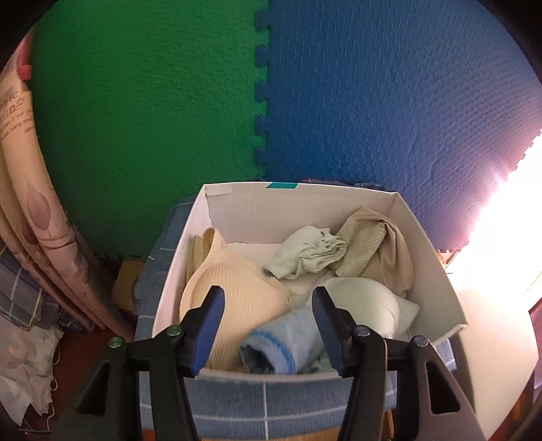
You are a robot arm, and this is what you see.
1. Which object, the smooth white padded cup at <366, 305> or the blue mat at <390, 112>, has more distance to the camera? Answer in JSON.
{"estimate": "blue mat"}
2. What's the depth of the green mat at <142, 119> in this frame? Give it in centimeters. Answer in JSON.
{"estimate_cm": 33.2}
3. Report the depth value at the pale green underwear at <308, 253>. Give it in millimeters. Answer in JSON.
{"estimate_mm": 271}
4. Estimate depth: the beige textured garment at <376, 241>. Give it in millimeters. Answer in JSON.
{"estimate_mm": 241}
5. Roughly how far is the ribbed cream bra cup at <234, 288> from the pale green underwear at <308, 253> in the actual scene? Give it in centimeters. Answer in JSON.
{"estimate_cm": 11.9}
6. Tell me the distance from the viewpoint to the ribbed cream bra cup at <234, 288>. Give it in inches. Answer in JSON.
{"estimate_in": 7.7}
